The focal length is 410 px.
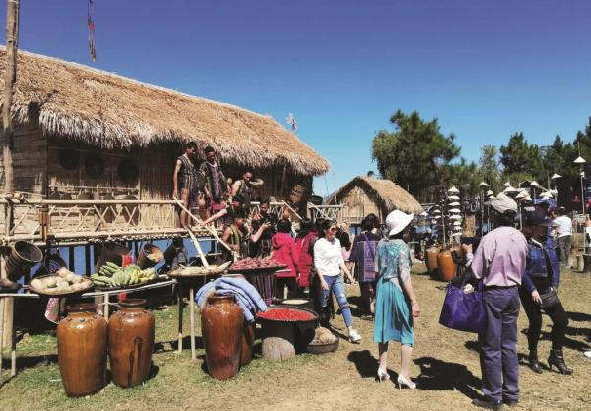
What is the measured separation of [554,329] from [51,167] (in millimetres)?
9986

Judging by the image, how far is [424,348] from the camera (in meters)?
6.09

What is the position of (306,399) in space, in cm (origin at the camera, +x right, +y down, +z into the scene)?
(12, 209, 442)

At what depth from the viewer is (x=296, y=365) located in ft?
17.6

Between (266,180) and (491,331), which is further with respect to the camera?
(266,180)

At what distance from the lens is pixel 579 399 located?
4297 millimetres

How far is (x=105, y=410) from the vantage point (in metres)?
4.24

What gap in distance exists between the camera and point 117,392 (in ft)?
15.2

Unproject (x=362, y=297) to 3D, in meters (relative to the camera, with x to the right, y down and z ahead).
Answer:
(1.33, 1.82, 8.13)

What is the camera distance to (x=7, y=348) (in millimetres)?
6149

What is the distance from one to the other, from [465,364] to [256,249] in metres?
4.46

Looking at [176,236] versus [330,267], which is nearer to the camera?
[330,267]

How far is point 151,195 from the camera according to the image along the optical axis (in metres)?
11.3

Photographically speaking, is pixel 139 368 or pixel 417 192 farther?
pixel 417 192

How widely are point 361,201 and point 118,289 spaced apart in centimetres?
2146

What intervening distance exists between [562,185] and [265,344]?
62.9 feet

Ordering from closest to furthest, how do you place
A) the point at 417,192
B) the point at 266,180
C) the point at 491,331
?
the point at 491,331 → the point at 266,180 → the point at 417,192

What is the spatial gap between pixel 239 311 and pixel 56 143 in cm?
706

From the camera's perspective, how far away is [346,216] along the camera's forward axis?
26.6 metres

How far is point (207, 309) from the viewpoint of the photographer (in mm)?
4897

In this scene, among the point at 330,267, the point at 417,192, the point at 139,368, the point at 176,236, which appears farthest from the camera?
the point at 417,192

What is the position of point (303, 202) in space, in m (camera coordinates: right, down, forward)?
(0.26, -0.10, 13.02)

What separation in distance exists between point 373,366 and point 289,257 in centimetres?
239
